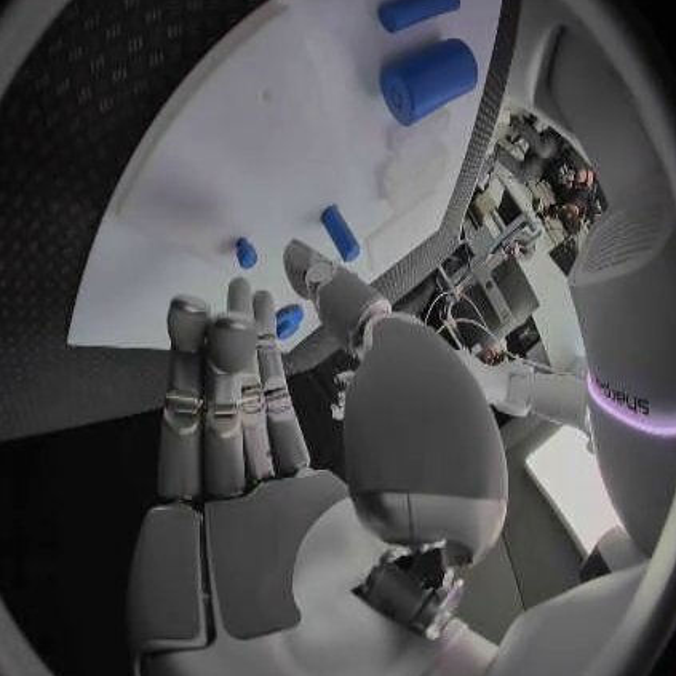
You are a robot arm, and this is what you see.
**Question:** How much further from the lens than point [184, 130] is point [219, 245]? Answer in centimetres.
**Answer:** About 6.4 cm

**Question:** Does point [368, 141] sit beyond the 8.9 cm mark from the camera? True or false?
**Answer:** True

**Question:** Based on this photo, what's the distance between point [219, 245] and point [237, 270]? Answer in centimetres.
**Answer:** About 3.3 cm

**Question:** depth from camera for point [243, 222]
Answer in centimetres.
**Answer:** About 12.5 cm

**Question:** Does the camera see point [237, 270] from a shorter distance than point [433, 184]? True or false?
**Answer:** True

